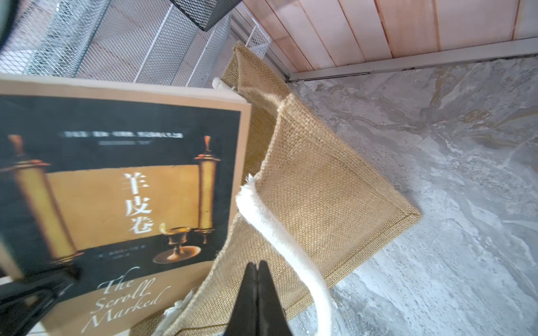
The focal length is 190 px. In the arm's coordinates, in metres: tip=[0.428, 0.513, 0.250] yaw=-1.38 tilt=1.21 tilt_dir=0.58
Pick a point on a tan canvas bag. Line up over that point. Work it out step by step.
Tan canvas bag: at (339, 208)
Spot straight below the gripper: (307, 278)
Error right in the image ≈ 0.011 m
Error up in the image ≈ 0.054 m
Image right, in the arm's axes = (cos(yaw), sin(yaw)) = (cos(-1.38), sin(-1.38)) = (0.190, -0.982)
Image up, in the arm's axes = (-sin(yaw), cos(yaw)) = (0.982, 0.190)
Move = error right × image right + error up × image up = 0.011 × (0.190, -0.982) + 0.054 × (0.982, 0.190) = (0.055, -0.001) m
New position = tip + move = (0.428, 0.513) + (0.055, -0.001) = (0.483, 0.512) m
Length of the move = √(0.055² + (-0.001)²) = 0.055 m
Lined up before the move (within 0.02 m)? 0.055 ≥ 0.02, so no
